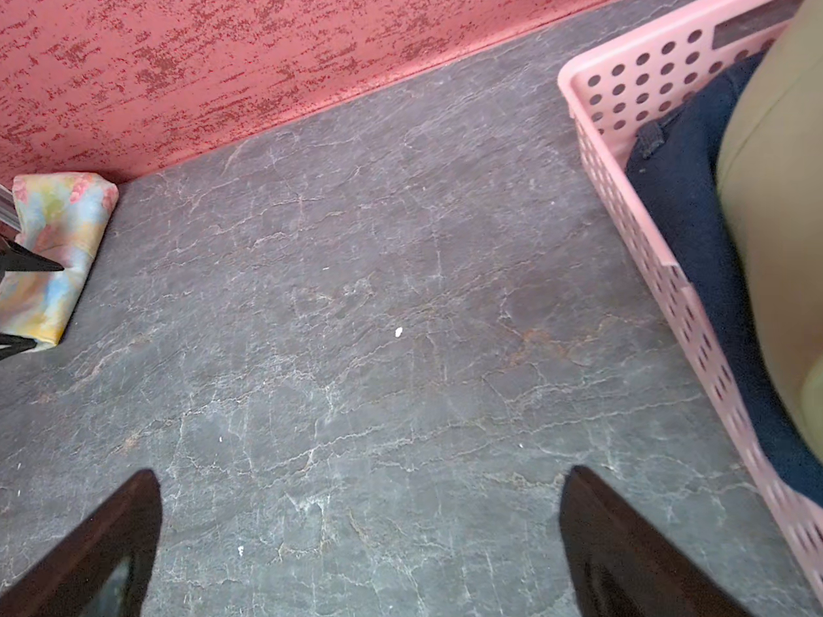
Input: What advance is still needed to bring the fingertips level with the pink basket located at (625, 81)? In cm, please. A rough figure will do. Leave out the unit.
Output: 24
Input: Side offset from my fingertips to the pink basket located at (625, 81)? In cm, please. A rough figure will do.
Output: 18 to the right
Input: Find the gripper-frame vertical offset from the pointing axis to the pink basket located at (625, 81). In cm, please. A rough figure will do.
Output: 5 up
